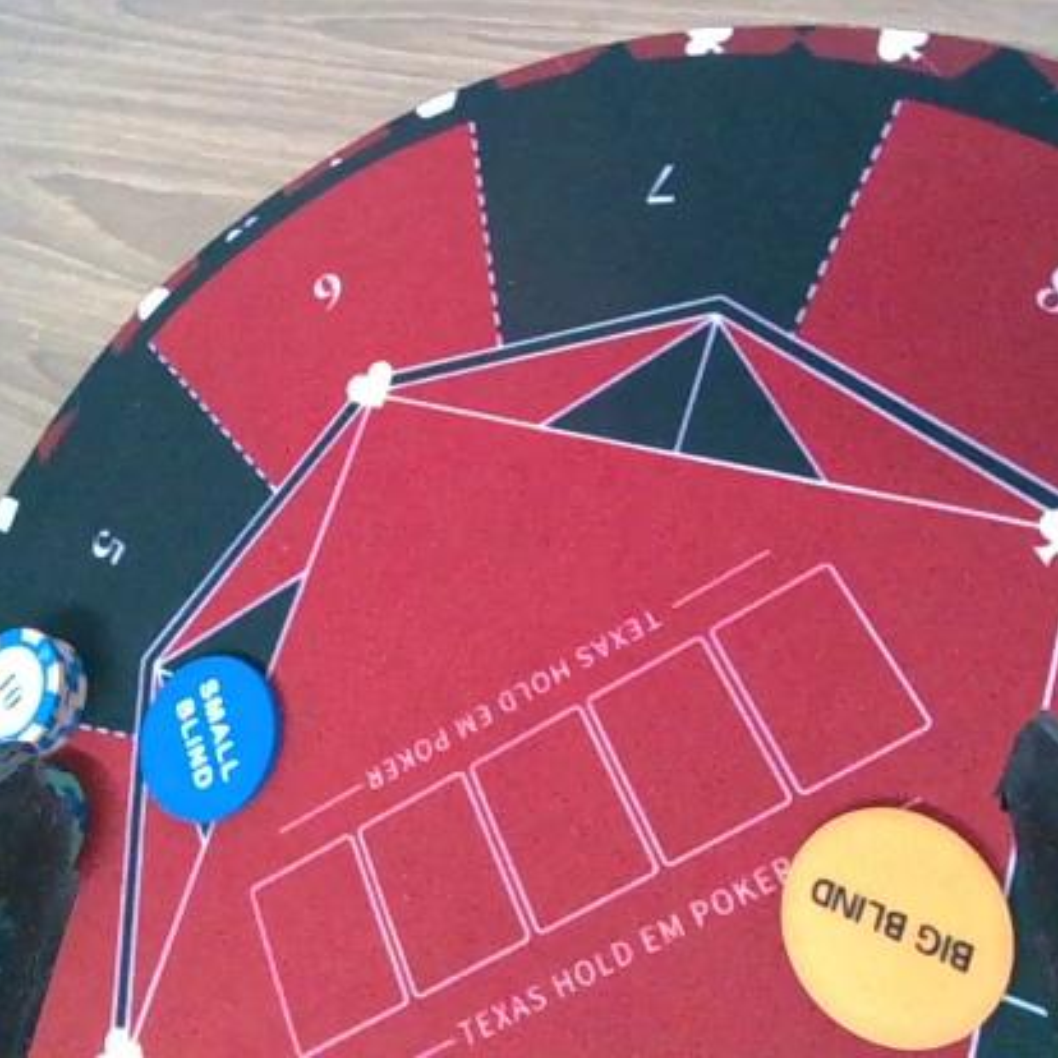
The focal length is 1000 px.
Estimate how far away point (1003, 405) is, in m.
0.25
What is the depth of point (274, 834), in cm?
28.4
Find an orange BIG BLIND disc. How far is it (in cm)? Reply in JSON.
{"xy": [885, 928], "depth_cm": 21.8}
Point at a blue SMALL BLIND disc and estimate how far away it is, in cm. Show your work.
Position in the image: (208, 734)
Edges: (173, 812), (249, 662)
Span in the image = √((249 - 173)² + (812 - 662)²) = 168 px
Physical span ≈ 4.9 cm
Distance from the camera = focal length × physical span / span in the image = 1000 × 4.9 / 168 = 29.2 cm
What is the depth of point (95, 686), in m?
0.32
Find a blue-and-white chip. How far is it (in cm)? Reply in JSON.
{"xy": [24, 691], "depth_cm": 31.2}
